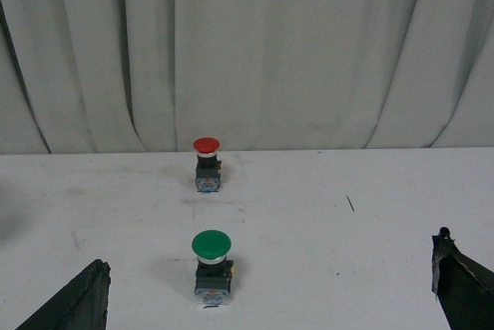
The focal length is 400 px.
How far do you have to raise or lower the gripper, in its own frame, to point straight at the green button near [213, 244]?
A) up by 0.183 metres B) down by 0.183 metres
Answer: B
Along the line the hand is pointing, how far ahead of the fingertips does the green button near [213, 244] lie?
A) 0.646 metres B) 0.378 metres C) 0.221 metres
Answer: C
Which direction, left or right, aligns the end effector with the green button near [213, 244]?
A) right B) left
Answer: B
